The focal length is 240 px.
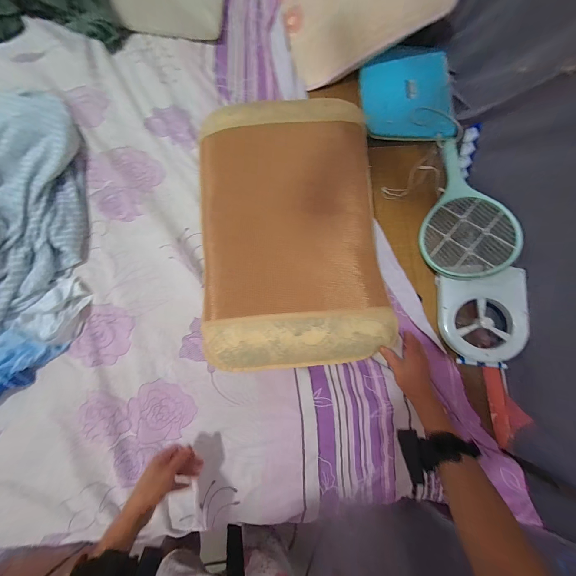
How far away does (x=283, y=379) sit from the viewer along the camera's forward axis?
0.568m

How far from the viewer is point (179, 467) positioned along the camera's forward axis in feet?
1.421

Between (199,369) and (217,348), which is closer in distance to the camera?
(217,348)

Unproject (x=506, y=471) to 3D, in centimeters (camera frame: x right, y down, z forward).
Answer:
(50.3, 42.3, 56.2)

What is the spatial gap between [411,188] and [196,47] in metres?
0.740

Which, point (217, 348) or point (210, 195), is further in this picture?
point (210, 195)

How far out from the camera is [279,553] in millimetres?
524

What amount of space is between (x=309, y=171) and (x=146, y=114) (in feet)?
1.536

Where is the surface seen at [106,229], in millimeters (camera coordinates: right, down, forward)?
(-430, -139, 576)

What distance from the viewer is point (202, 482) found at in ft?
1.688

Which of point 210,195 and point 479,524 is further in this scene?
point 210,195

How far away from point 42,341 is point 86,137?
48.7 cm

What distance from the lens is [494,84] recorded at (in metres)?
0.607

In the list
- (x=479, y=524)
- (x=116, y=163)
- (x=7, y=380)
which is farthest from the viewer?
(x=116, y=163)

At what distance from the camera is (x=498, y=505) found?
0.291m

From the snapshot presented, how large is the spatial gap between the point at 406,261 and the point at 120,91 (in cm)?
88.0

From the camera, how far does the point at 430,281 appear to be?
638mm

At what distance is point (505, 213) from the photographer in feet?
1.921

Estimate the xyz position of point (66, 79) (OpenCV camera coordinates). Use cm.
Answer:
(-57.0, -53.6, 62.7)

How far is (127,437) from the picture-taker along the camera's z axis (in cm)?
51.5

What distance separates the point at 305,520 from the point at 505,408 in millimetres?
537

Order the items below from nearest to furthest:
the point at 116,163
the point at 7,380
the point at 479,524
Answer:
the point at 479,524 < the point at 7,380 < the point at 116,163

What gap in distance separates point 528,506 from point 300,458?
49.8 cm
